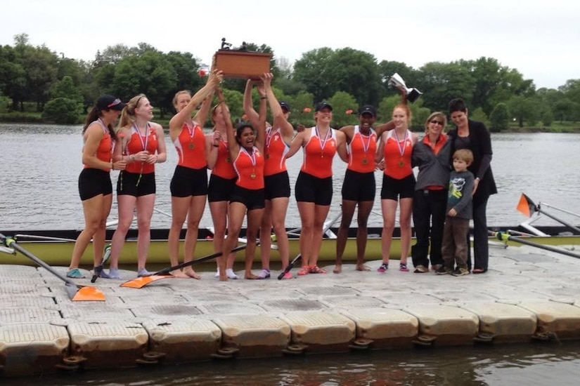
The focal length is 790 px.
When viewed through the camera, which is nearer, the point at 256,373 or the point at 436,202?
the point at 256,373

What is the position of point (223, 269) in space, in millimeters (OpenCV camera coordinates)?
(-732, 844, 8781)

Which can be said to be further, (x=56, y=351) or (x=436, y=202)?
(x=436, y=202)

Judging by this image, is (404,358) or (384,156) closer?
(404,358)

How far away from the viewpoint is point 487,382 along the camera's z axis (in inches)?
259

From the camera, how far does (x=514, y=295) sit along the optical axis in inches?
327

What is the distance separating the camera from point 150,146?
8.58 meters

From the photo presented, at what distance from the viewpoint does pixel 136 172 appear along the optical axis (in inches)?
335

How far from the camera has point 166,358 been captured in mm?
6406

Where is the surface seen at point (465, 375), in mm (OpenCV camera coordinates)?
(1482, 1550, 6715)

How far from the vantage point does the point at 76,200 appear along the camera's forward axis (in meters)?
24.7

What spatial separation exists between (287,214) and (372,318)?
1594 centimetres

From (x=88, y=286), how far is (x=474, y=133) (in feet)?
15.4

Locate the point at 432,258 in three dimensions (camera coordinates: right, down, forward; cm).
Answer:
(174, 80, 966)

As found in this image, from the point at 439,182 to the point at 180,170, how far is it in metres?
3.01

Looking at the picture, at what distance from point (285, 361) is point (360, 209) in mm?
3025

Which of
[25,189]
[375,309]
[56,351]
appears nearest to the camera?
[56,351]

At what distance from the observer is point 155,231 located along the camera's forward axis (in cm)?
1188

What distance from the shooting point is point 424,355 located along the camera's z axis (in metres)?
7.11

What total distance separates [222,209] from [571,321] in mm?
3759

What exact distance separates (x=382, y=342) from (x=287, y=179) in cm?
250

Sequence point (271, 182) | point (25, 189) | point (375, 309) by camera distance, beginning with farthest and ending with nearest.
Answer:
point (25, 189) → point (271, 182) → point (375, 309)

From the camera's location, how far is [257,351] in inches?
263
